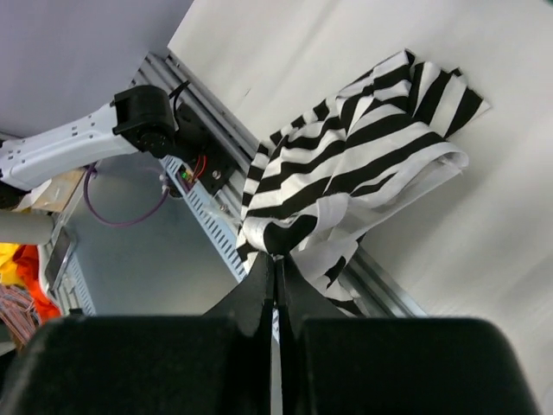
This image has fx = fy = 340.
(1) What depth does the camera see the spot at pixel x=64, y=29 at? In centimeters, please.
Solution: 63.1
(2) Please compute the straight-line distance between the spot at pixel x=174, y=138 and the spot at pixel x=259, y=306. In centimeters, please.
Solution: 46.7
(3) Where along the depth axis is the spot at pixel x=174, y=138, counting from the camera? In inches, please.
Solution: 19.9
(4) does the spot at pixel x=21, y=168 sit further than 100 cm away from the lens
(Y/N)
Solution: N
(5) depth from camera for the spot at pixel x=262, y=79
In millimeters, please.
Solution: 534
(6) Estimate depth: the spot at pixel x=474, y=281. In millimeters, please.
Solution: 329
